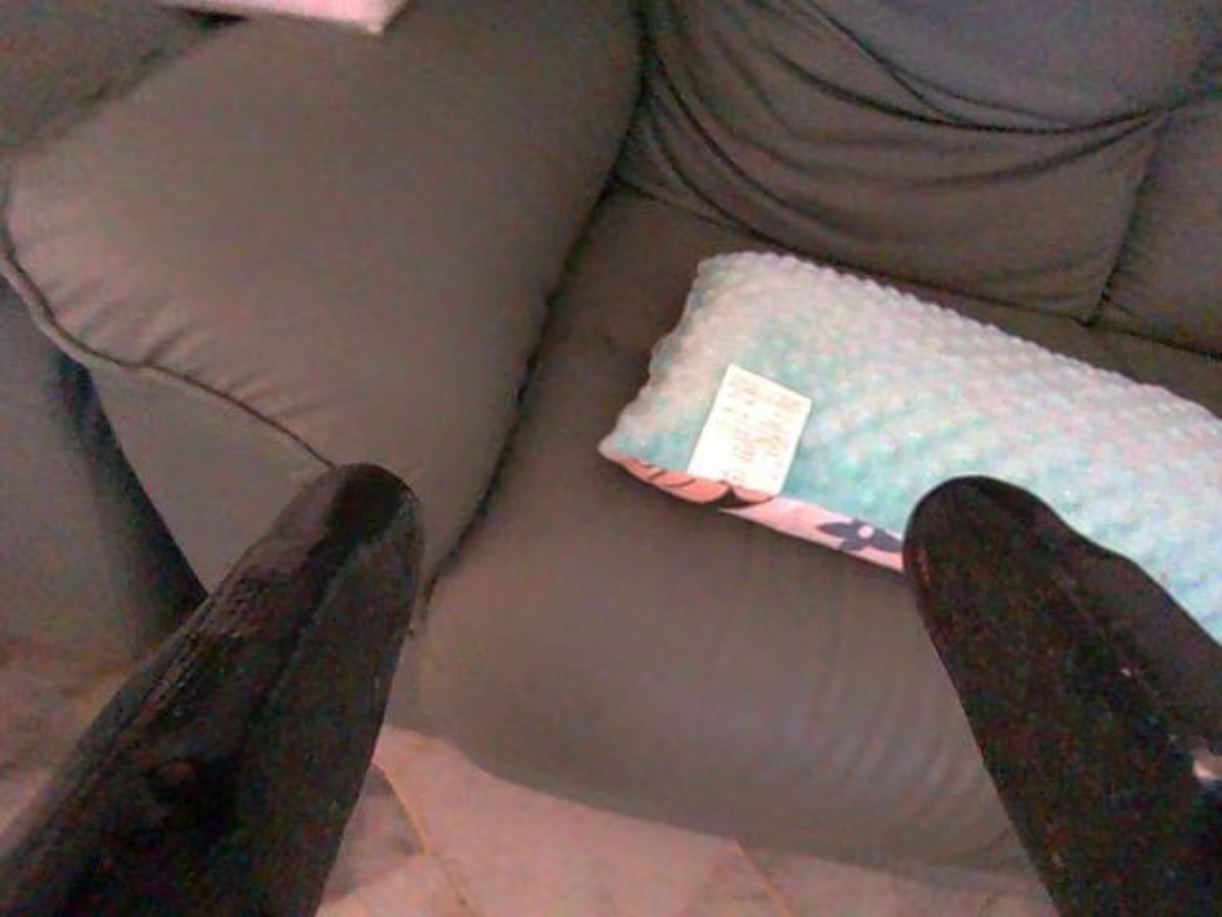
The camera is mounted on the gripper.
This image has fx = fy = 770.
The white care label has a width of 5 centimetres.
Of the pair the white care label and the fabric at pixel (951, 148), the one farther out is the fabric.
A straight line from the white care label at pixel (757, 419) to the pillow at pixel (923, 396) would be 10 centimetres long.
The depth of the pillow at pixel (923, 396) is 43 centimetres.
